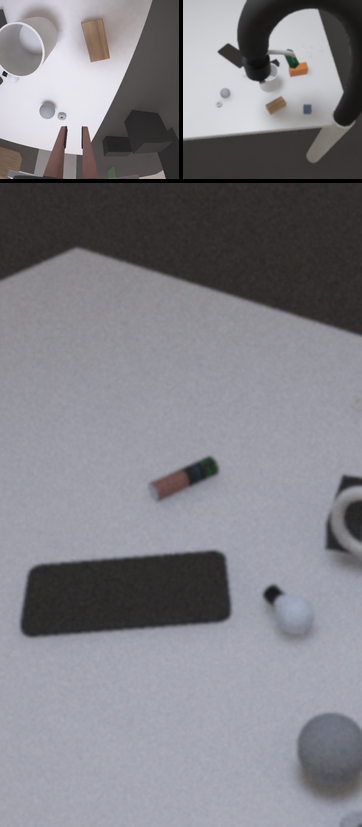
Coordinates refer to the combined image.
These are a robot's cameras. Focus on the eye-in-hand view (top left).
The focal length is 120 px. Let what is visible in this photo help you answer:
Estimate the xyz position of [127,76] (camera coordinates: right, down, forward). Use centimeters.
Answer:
(36.4, -12.8, 116.5)

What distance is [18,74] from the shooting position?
172 millimetres

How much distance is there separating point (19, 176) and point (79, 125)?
1.143ft

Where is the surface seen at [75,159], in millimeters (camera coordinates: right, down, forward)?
(-219, 1119, 1751)

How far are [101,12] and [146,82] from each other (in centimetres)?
116.7

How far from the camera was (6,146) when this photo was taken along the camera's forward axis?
2008mm

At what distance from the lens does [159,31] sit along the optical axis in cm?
90.0

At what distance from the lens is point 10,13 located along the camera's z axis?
0.607ft

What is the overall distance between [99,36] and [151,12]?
959 millimetres

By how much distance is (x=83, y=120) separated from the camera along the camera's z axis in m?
0.374

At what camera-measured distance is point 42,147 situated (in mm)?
482

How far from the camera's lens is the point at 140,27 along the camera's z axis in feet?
0.718

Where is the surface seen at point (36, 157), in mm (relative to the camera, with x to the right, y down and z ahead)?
(-1134, 1487, 2253)

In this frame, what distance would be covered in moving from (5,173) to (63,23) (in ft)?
9.163

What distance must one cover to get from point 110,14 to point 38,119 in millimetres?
354

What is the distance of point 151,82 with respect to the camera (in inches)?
48.05

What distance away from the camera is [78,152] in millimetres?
506
